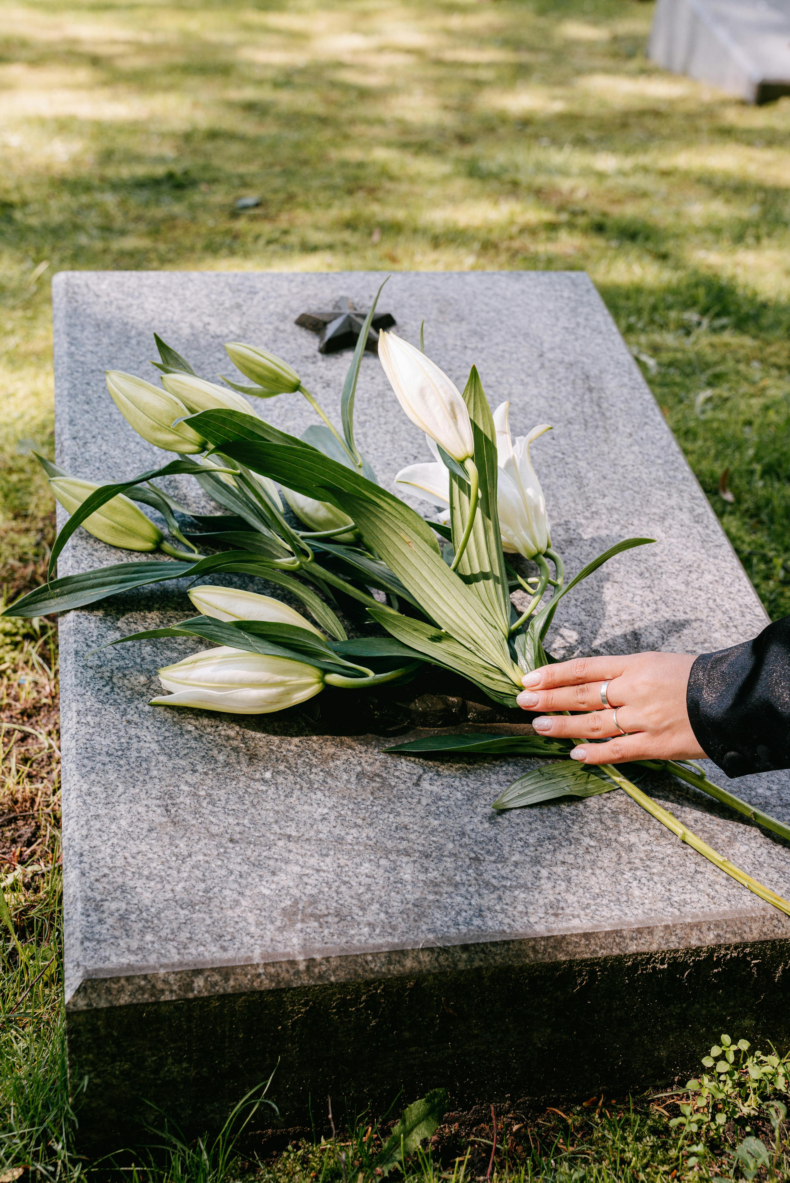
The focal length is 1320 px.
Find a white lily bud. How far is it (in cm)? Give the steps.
Position in the image: (238, 681)
Edges: (161, 681), (323, 681)
Span in pixels = 323 − 161 = 162 px
Real span ≈ 10.4 cm
Depth = focal length × real span / span in pixels = 1320 × 10.4 / 162 = 84.7 cm
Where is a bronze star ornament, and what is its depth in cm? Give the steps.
Position in the image: (344, 325)
Edges: (296, 322), (395, 323)
Span in pixels = √((395 − 296)² + (323 − 322)²) = 99 px
Real span ≈ 9.9 cm
Depth = focal length × real span / span in pixels = 1320 × 9.9 / 99 = 132.0 cm
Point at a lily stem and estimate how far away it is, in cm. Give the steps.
Position in the image: (472, 510)
Edges: (456, 569), (473, 460)
Span in pixels = √((473 − 456)² + (569 − 460)²) = 110 px
Real span ≈ 6.8 cm
Depth = focal length × real span / span in pixels = 1320 × 6.8 / 110 = 81.6 cm
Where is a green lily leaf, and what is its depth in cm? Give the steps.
Position in the image: (369, 519)
Edges: (206, 411), (518, 676)
Span in pixels = √((518 − 206)² + (676 − 411)²) = 409 px
Real span ≈ 26.3 cm
Depth = focal length × real span / span in pixels = 1320 × 26.3 / 409 = 84.9 cm
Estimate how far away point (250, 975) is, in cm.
76.7
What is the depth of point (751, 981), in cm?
85.2
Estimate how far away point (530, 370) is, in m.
1.33
